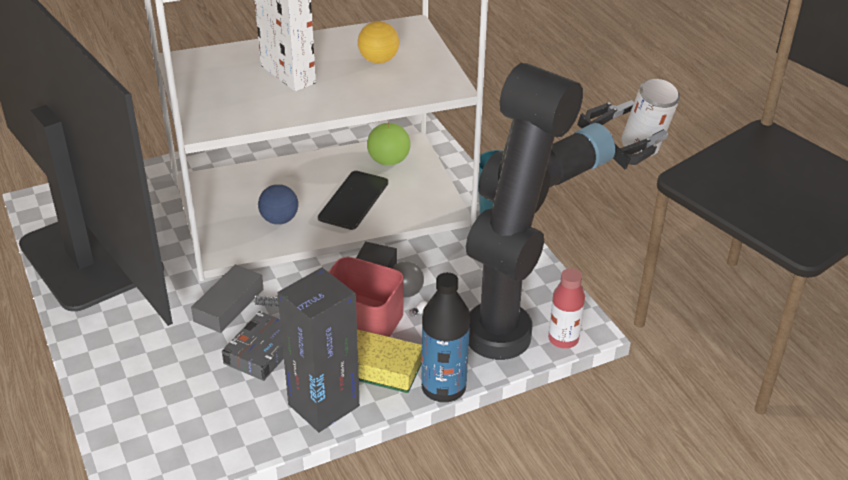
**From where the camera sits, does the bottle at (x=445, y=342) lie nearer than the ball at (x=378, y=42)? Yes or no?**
yes

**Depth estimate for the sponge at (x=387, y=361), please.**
about 1.59 m

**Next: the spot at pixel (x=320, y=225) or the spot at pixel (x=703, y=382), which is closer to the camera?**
the spot at pixel (x=320, y=225)

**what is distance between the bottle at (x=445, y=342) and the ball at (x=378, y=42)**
about 0.52 m

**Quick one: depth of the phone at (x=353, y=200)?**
about 1.90 m

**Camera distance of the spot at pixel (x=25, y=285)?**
about 2.96 m

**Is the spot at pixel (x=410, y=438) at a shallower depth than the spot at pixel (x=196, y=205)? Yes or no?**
no

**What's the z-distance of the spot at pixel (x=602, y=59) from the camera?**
about 3.90 m

